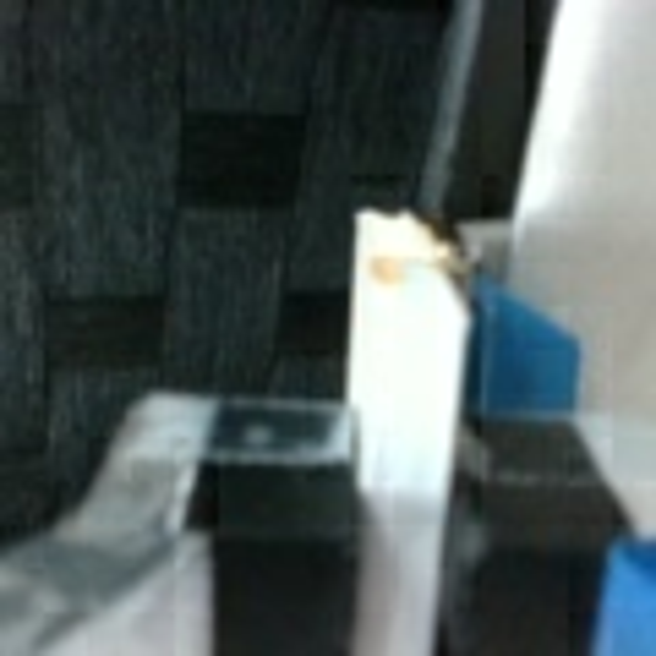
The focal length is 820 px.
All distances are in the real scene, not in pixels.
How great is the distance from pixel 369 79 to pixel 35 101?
89mm

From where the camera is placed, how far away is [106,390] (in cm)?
27.7

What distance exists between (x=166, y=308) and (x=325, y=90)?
0.08 metres

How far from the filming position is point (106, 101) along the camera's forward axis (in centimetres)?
22.0

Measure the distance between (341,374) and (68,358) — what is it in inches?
3.71

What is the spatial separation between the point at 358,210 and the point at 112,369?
0.10m

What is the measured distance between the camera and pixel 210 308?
26.8cm

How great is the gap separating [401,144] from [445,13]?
0.124 feet

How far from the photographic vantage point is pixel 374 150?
24.8cm

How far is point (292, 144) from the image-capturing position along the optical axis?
240 millimetres

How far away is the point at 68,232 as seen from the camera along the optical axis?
0.24m

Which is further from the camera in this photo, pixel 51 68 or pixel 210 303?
pixel 210 303

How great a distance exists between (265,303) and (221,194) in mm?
43

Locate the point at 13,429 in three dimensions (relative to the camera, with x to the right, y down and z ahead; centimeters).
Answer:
(-11.3, 2.5, 27.7)

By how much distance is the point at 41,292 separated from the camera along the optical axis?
0.814 ft

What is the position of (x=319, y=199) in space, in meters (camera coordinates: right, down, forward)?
(-0.011, -0.047, 0.254)

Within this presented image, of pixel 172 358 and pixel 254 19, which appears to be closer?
pixel 254 19

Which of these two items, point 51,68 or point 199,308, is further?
point 199,308

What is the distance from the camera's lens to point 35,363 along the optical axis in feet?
0.86

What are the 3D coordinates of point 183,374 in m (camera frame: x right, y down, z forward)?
(-0.059, 0.007, 0.282)

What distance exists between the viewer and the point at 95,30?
210 mm
